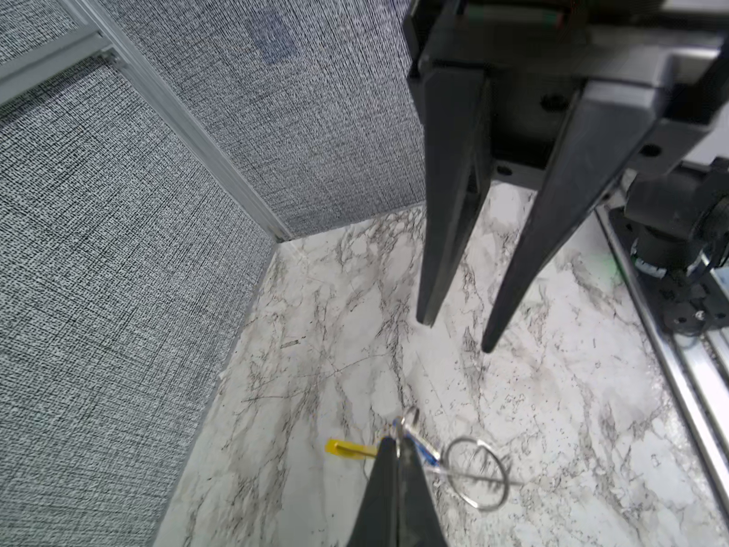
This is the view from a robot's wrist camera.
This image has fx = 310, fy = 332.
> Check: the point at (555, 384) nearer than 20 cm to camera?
No
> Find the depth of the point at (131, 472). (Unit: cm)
About 52.1 cm
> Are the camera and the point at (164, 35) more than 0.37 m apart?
Yes
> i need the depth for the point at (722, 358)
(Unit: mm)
About 287 mm
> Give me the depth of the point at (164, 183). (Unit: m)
About 0.658 m
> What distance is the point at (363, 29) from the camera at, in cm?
About 51.7 cm
